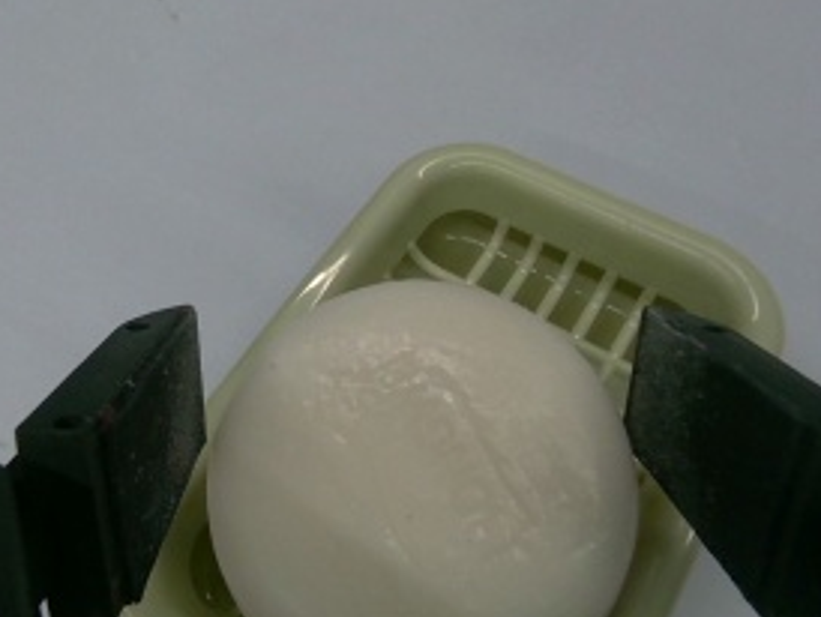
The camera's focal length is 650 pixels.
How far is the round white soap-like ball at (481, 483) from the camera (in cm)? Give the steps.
True span ≈ 6.3 cm
Opposite edges: (208, 483), (633, 483)
Span in the image = 633 - 208 = 425 px
Depth = focal length × true span / span in the image = 650 × 6.3 / 425 = 9.6 cm
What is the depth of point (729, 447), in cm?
7.8
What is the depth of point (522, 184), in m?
0.14
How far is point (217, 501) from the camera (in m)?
0.10
